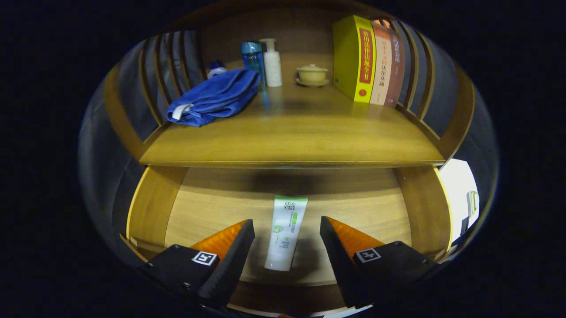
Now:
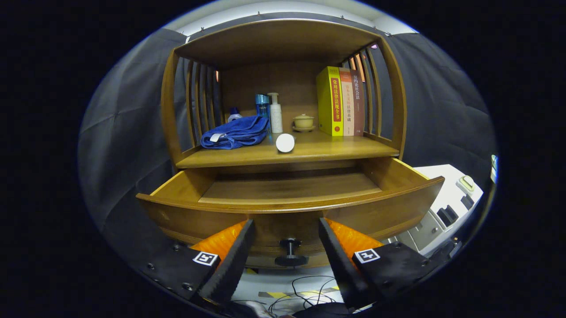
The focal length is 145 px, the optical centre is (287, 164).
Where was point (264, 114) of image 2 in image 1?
[253, 65]
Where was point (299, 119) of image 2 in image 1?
[305, 71]
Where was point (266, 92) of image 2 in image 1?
[258, 38]
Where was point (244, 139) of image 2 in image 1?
[215, 111]
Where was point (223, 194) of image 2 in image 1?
[201, 184]
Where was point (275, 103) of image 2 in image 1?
[271, 51]
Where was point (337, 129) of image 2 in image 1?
[362, 93]
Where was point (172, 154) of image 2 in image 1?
[132, 151]
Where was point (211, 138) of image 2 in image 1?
[174, 114]
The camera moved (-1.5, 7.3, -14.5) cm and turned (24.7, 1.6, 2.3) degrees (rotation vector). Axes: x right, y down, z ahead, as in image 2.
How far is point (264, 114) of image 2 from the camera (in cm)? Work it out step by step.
In image 1: (253, 65)
Lens distortion: too large to triangulate
Depth ≈ 52.7 cm
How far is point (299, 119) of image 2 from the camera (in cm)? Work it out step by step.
In image 1: (305, 71)
Lens distortion: too large to triangulate
Depth ≈ 52.1 cm
